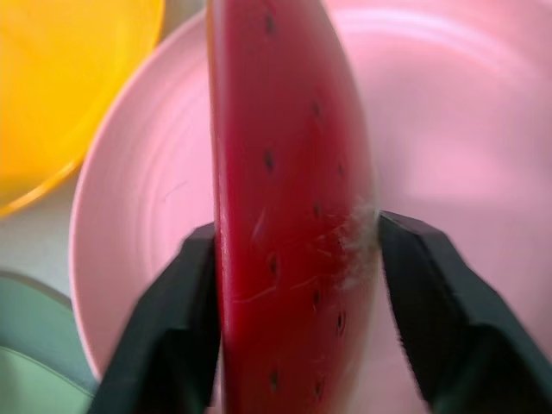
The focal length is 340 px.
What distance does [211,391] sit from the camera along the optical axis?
68 millimetres

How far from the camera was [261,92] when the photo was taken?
65 millimetres

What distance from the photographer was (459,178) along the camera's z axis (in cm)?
12.6

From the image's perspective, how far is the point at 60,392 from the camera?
0.437 feet

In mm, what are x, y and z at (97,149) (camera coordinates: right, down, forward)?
(-72, -24, 140)

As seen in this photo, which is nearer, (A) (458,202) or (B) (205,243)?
(B) (205,243)

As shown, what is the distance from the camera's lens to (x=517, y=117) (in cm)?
12.8

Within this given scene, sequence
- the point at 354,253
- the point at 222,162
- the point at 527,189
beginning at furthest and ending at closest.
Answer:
1. the point at 527,189
2. the point at 354,253
3. the point at 222,162

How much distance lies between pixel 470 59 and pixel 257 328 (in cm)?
13.6

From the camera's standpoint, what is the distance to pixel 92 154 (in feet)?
0.456

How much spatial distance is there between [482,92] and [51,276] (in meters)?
0.198

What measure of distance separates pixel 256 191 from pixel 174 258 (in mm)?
26

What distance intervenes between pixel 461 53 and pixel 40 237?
20.2 cm

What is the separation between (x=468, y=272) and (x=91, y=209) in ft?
0.440

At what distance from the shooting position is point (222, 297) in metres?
0.062

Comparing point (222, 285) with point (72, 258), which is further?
point (72, 258)

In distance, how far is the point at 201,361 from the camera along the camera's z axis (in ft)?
0.211

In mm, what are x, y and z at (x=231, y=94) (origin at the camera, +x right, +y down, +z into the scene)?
(-7, -20, 61)

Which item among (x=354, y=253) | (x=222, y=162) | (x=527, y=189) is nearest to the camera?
(x=222, y=162)

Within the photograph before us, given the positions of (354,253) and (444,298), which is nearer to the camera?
(444,298)

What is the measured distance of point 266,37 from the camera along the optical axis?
6.6 centimetres

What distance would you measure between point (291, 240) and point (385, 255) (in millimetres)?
36

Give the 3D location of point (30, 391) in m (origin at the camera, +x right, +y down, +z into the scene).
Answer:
(-0.097, 0.074, 0.136)
